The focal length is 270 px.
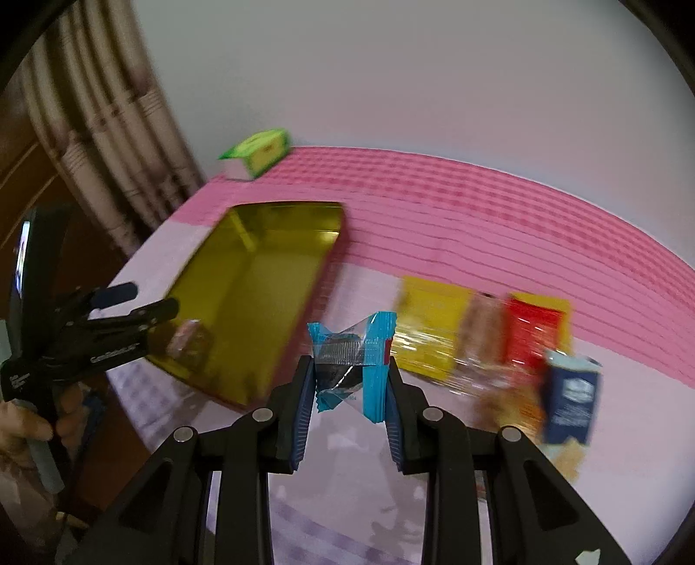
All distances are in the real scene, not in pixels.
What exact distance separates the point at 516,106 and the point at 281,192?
42.8 cm

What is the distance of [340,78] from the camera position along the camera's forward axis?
0.382 meters

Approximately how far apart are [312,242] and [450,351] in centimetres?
21.2

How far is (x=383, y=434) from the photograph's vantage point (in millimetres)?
187

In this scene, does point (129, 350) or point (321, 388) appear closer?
point (321, 388)

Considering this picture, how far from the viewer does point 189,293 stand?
0.290 metres

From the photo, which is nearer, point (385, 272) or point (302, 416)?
point (302, 416)

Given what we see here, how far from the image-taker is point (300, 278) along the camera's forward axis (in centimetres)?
29.8

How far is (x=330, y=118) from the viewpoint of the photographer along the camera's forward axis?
46.6cm

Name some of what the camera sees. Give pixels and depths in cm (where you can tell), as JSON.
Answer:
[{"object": "dark blue packet", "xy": [569, 396]}, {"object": "yellow packet", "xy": [430, 330], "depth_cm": 21.4}, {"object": "red packet", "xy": [532, 330], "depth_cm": 18.3}, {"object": "blue-and-clear snack packet", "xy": [356, 361]}]

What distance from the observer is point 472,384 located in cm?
19.1

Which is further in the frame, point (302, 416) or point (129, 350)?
point (129, 350)

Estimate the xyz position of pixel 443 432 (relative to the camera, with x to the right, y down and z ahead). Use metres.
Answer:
(0.029, 0.040, 0.068)

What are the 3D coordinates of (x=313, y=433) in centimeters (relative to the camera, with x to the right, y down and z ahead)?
(-2.6, 11.2, 19.6)

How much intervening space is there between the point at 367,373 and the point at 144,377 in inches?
11.88

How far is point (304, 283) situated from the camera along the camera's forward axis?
293 millimetres

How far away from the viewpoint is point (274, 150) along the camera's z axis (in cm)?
49.3

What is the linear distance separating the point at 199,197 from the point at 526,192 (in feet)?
2.101
